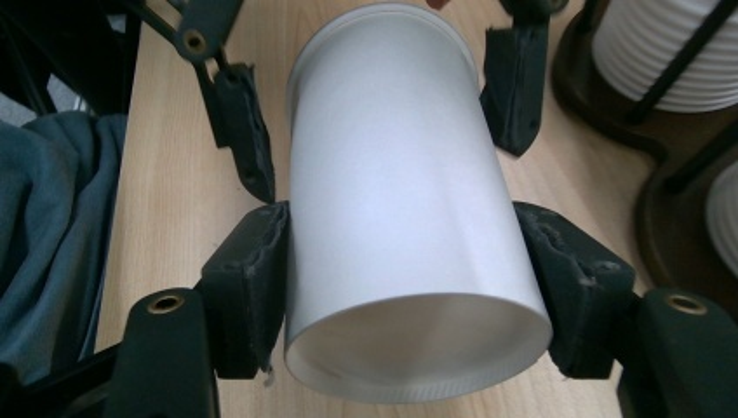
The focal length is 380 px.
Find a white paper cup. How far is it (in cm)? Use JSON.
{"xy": [418, 324], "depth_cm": 6.8}
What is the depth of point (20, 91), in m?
1.021
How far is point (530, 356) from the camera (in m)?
0.075
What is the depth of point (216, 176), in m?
0.219
